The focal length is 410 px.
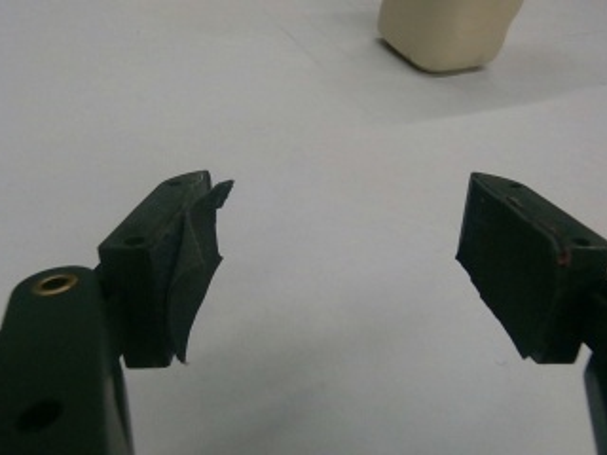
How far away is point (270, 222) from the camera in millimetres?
187

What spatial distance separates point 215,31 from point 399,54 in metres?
0.15

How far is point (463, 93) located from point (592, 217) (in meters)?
0.13

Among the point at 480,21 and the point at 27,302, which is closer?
the point at 27,302

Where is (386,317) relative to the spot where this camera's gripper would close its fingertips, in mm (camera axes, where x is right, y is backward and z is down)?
(23, -52, 40)

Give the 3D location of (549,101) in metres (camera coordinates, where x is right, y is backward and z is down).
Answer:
(0.187, -0.305, -0.096)

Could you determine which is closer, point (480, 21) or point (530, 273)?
point (530, 273)

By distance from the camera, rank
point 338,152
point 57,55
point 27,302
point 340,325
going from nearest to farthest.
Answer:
1. point 27,302
2. point 340,325
3. point 338,152
4. point 57,55

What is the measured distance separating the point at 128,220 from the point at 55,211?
0.380 ft

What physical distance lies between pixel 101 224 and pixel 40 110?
96mm

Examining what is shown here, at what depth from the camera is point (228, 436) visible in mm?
125

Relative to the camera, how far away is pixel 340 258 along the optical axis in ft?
0.58

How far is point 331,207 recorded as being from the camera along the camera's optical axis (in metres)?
0.20

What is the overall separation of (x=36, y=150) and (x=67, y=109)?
38 mm

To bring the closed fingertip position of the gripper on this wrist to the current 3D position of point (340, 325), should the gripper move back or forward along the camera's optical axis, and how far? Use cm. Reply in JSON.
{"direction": "forward", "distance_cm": 4.7}

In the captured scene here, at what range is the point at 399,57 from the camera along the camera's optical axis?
1.065 ft

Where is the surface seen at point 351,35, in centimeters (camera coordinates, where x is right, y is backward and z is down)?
(4.1, -34.5, -16.2)

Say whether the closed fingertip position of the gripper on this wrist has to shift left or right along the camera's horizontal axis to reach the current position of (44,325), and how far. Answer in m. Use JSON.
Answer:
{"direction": "left", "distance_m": 0.049}

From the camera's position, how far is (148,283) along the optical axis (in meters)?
0.08

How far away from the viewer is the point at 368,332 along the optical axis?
15.4 centimetres

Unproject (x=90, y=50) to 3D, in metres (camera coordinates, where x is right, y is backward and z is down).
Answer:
(-0.141, -0.276, -0.117)

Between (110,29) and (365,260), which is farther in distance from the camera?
(110,29)

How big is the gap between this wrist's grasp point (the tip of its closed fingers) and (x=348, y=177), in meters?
0.11

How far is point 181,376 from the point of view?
136mm

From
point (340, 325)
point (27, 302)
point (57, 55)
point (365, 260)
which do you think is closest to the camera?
point (27, 302)

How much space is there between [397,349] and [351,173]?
10.0 centimetres

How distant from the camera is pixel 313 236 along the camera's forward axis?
0.18m
